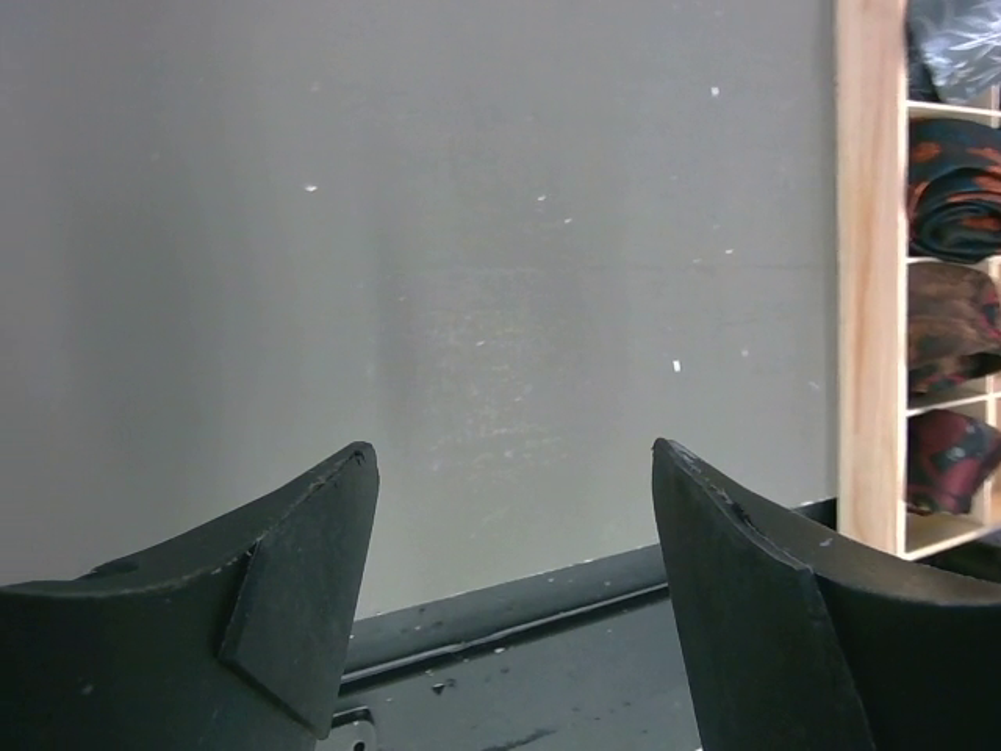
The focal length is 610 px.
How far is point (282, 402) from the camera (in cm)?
30.4
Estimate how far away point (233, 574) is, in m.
0.076
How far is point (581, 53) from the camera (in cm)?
36.3
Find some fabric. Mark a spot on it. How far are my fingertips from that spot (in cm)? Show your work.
Where the fingertips would meet: at (512, 455), depth ≈ 14.9 cm
Fabric: at (954, 172), depth ≈ 41.4 cm
Forward = object depth − fingertip depth = 41.4 − 14.9 = 26.5 cm
Right of the fingertips ≈ 30.5 cm
Down from the fingertips ≈ -15.9 cm
Straight-line distance = √(forward² + right² + down²) = √(26.5² + 30.5² + (-15.9)²) = 43.4 cm
